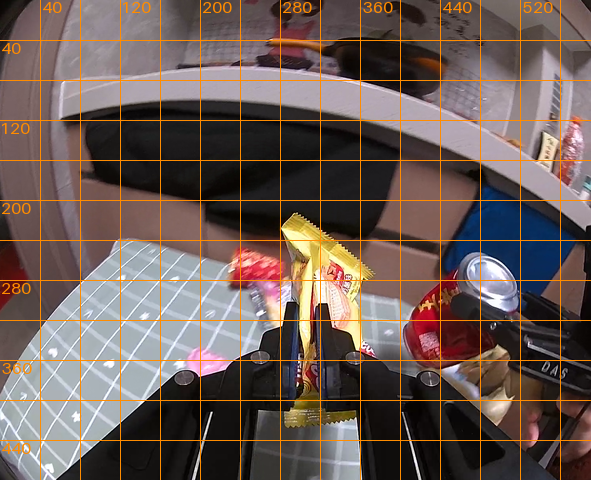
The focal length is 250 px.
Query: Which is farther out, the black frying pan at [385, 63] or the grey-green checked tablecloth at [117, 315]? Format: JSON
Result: {"estimate": "black frying pan"}
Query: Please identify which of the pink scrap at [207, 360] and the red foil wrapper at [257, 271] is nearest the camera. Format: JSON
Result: {"estimate": "pink scrap"}
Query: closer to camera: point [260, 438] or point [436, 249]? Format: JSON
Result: {"estimate": "point [260, 438]"}
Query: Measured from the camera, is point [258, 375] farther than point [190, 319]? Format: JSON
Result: {"estimate": false}
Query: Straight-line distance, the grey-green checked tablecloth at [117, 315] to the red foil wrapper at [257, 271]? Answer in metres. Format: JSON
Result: {"estimate_m": 0.24}
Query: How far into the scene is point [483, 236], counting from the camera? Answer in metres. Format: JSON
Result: {"estimate_m": 0.34}
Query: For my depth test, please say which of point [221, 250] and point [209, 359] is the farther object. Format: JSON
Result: {"estimate": "point [221, 250]"}
